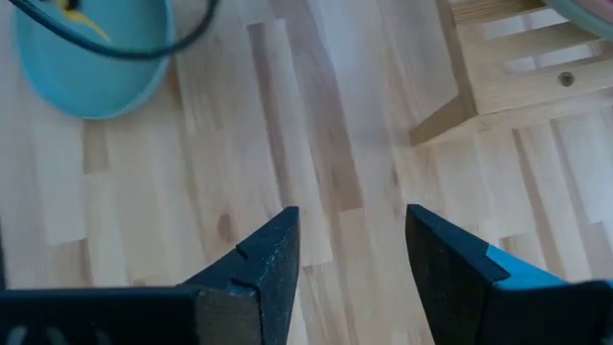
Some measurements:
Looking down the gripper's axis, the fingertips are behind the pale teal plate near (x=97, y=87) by 28.3 centimeters.
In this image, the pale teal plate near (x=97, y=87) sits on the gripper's left.
